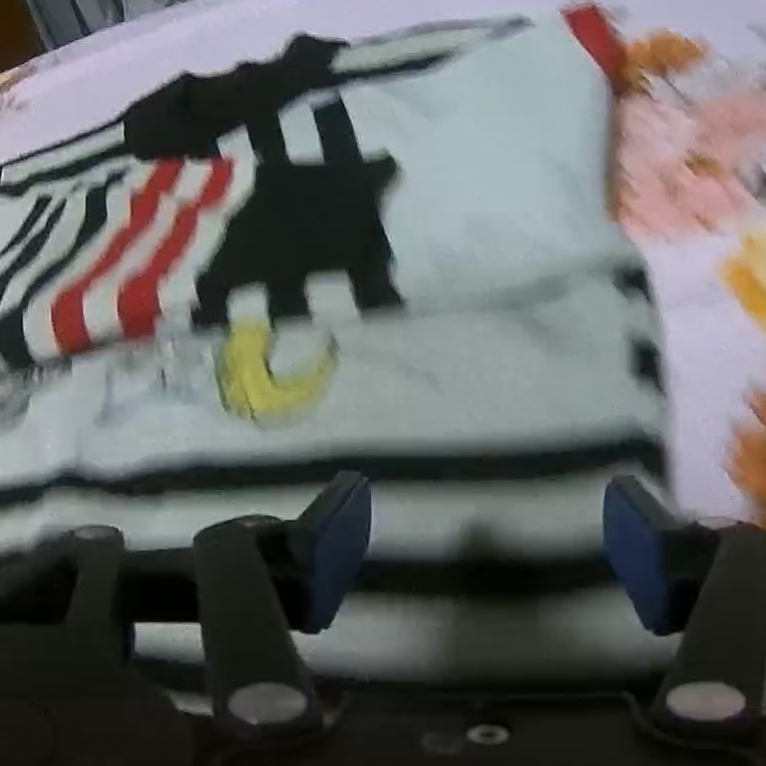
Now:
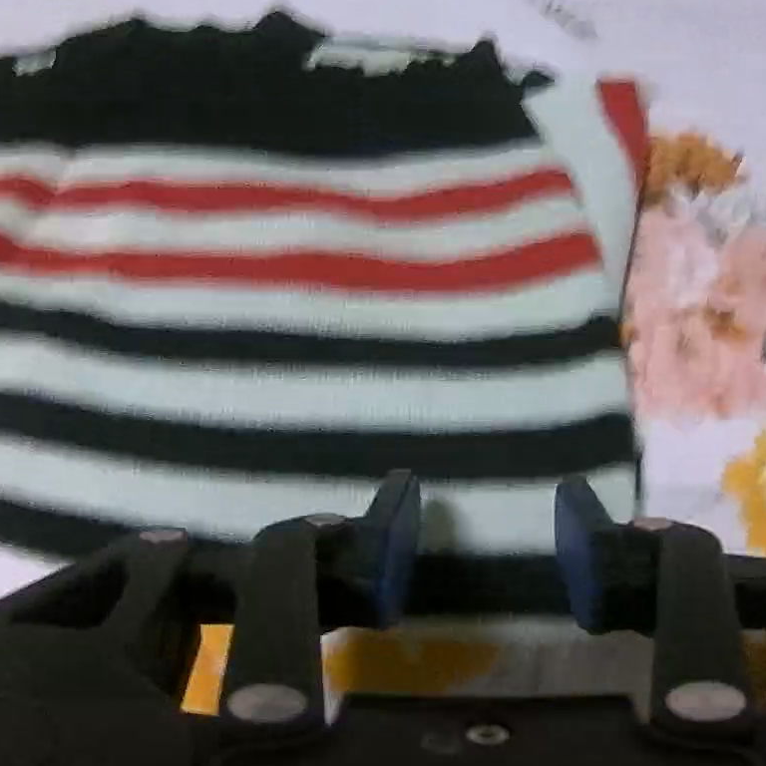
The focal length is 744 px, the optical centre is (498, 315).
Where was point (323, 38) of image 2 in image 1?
[342, 47]
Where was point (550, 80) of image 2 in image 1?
[526, 26]
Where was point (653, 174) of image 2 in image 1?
[630, 73]
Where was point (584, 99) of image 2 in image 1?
[559, 30]
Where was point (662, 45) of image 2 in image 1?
out of view
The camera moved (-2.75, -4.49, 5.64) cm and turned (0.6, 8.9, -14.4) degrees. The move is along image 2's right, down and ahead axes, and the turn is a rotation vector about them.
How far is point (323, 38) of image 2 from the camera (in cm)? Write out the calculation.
In image 1: (342, 47)
Lens distortion: too large to triangulate
Estimated depth: about 36.2 cm
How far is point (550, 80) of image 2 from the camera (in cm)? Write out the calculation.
In image 1: (526, 26)
Lens distortion: too large to triangulate
Estimated depth: about 34.7 cm
